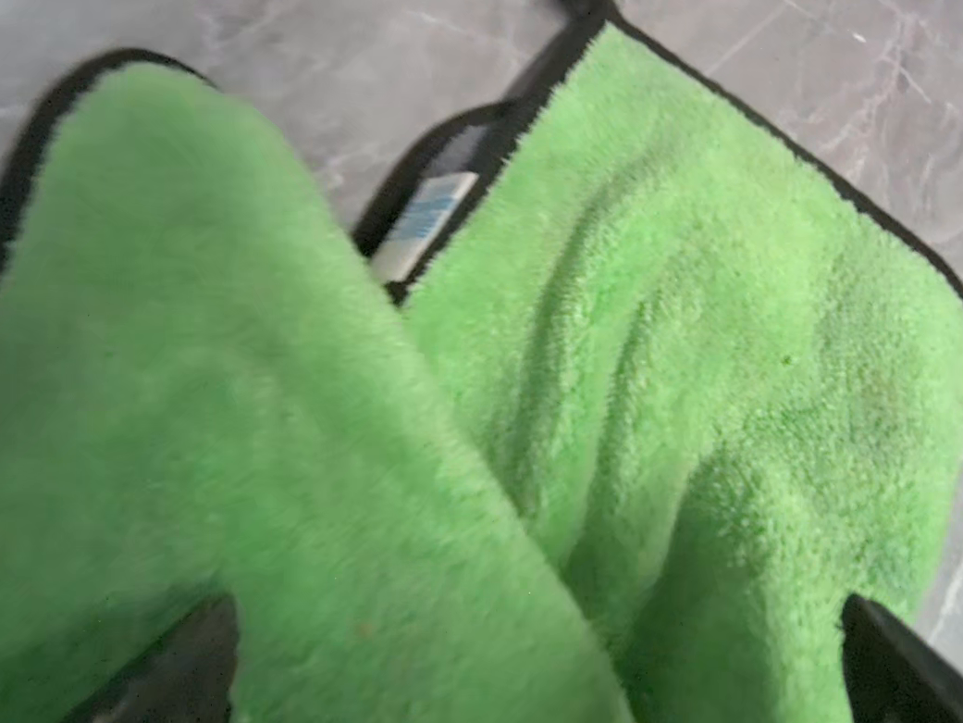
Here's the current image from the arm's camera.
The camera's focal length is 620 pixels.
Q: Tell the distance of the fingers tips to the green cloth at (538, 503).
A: That's about 3.2cm.
